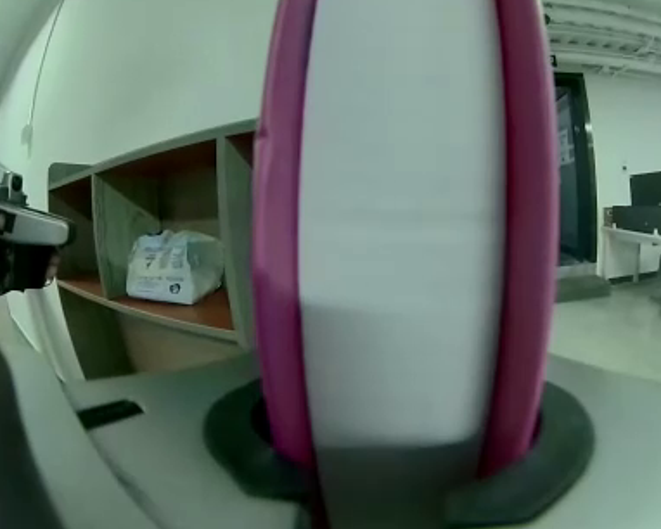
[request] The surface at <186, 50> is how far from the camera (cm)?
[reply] The surface at <186, 50> sits about 38.0 cm away.
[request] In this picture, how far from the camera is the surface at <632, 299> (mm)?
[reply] It's roughly 1663 mm from the lens.
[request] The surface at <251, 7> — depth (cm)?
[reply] Depth: 31.8 cm.
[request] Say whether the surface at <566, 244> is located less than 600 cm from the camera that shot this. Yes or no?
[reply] yes
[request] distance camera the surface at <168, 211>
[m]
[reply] It's 0.485 m away.
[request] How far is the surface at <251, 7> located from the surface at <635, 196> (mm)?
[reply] Just about 3129 mm.
